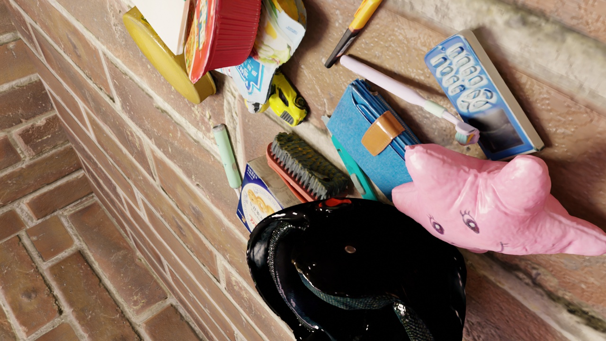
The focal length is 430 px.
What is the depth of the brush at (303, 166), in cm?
65.5
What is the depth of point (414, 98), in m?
0.434
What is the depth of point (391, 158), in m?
0.494
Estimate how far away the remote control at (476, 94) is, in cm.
38.5
